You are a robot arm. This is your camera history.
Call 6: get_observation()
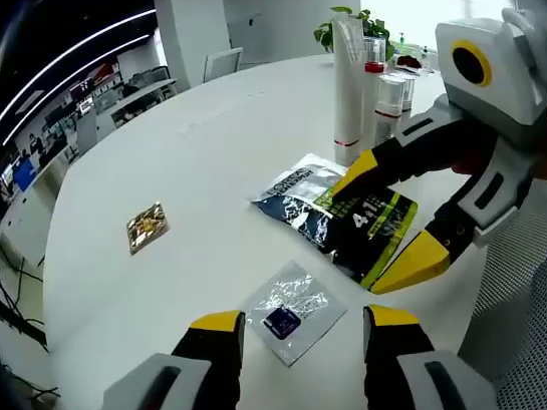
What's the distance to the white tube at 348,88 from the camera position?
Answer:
~19.4 cm
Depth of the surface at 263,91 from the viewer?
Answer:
~58.2 cm
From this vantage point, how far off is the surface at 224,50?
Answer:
~238.0 cm
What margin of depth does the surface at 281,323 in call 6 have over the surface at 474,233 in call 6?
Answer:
~7.5 cm
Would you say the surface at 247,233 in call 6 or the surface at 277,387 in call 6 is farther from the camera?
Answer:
The surface at 247,233 in call 6
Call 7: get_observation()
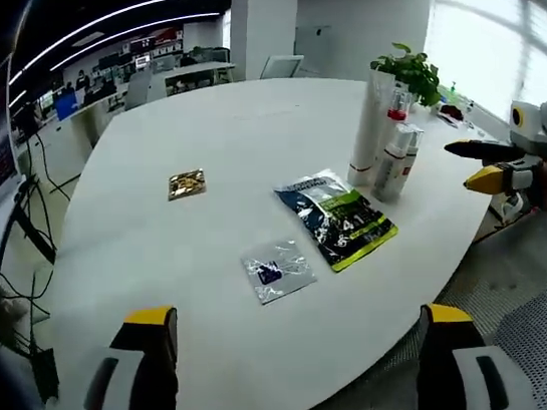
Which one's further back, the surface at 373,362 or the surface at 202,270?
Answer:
The surface at 202,270
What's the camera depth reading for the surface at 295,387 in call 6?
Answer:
~10.9 cm
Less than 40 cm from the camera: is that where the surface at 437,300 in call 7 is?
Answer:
Yes
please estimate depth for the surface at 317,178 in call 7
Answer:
~34.8 cm
